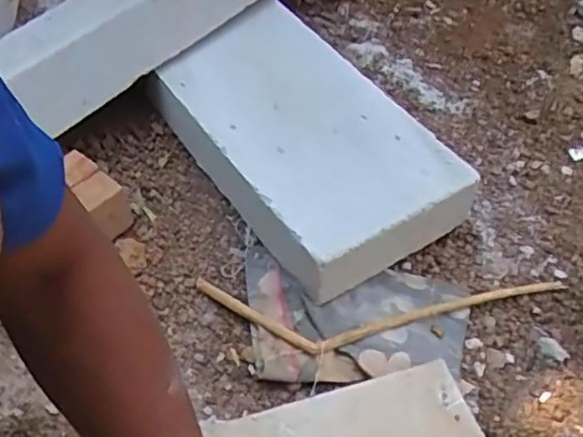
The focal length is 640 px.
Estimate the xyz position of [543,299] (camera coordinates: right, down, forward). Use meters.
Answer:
(0.250, 0.080, 0.640)

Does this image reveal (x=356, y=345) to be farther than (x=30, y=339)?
Yes

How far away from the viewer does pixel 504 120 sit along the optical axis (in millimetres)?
809

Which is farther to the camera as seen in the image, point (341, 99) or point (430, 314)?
point (341, 99)

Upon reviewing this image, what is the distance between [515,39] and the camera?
916 mm

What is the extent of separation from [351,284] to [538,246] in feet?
0.703

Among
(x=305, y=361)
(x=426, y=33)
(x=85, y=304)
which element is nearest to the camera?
(x=85, y=304)

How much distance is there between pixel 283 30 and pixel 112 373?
548 millimetres

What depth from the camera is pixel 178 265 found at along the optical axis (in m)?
0.651

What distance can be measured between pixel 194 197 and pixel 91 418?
364mm

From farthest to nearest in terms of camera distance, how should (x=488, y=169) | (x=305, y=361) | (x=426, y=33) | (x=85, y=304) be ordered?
(x=426, y=33) → (x=488, y=169) → (x=305, y=361) → (x=85, y=304)

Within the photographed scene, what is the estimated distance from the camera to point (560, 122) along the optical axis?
2.646 ft

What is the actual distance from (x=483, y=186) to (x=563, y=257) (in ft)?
0.383

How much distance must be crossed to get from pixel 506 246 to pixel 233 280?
292 mm

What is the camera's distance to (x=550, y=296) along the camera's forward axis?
0.643 metres

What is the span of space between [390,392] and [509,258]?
222 mm

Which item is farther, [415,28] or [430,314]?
[415,28]

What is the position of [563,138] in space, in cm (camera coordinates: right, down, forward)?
(33.2, -9.7, 78.9)

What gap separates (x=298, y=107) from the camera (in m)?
0.678

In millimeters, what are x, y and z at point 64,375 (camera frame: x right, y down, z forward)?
(-132, 91, 369)

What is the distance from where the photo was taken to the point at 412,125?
678 mm

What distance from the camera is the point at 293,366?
0.572 metres

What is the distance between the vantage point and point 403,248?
63.7 centimetres
